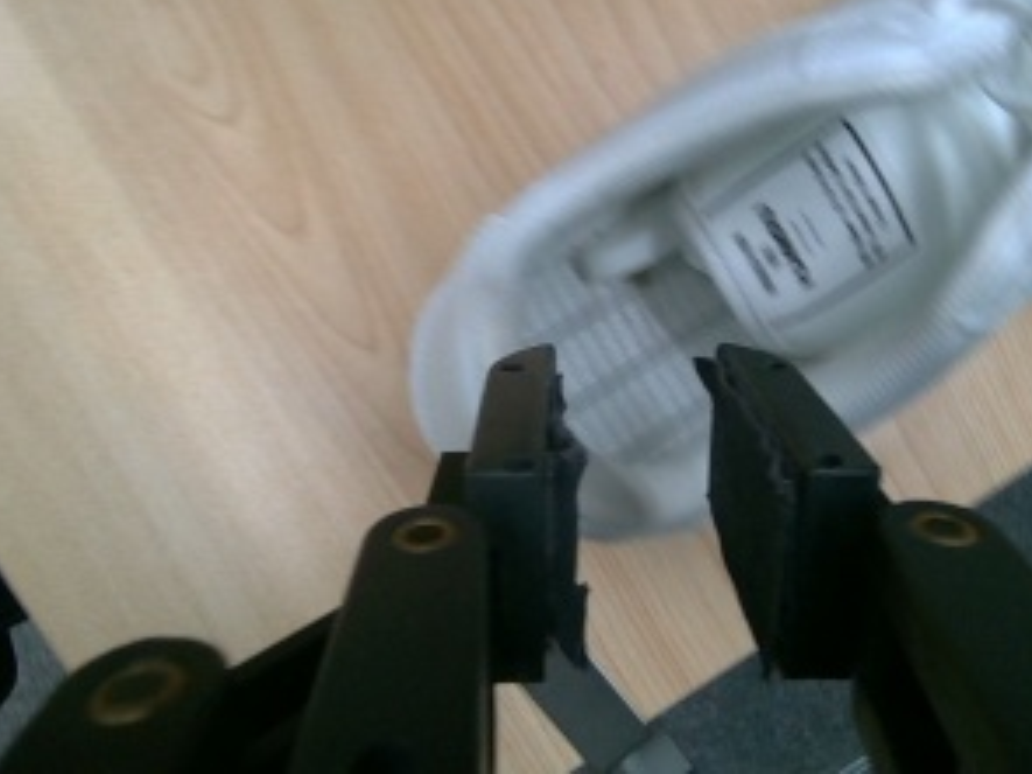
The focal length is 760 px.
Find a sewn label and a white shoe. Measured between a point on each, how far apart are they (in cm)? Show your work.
Sewn label: pixel (806, 232), depth ≈ 18.4 cm
White shoe: pixel (869, 187), depth ≈ 18.0 cm
Difference in the image plane ≈ 1.7 cm
Depth difference = 18.4 − 18.0 = 0.4 cm
Straight-line distance = √(difference in the image plane² + depth difference²) = √(1.7² + 0.4²) = 1.7 cm
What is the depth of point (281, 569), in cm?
22.0
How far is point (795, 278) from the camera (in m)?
0.187
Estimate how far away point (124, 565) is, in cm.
21.6
